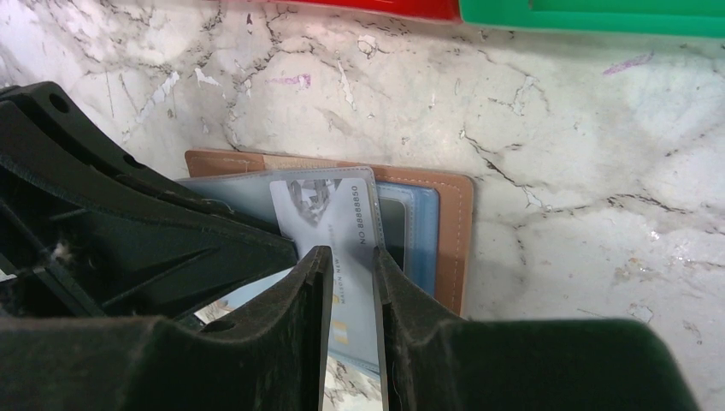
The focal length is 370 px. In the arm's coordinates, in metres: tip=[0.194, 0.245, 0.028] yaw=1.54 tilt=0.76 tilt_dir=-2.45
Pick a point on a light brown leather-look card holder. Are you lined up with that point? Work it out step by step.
Light brown leather-look card holder: at (209, 163)
Spot straight below the gripper: (363, 246)
Error right in the image ≈ -0.103 m
Error up in the image ≈ 0.025 m
Image right, in the arm's axes = (cos(yaw), sin(yaw)) = (cos(1.54), sin(1.54)) = (0.031, 1.000)
Image up, in the arm's axes = (-sin(yaw), cos(yaw)) = (-1.000, 0.031)
Move = error right · image right + error up · image up = -0.103 · (0.031, 1.000) + 0.025 · (-1.000, 0.031) = (-0.028, -0.102) m
Target = tip + move = (0.194, 0.245) + (-0.028, -0.102) = (0.166, 0.143) m
Length of the move = √((-0.028)² + (-0.102)²) = 0.106 m
Lined up (within 0.02 m)? 0.106 ≥ 0.02, so no
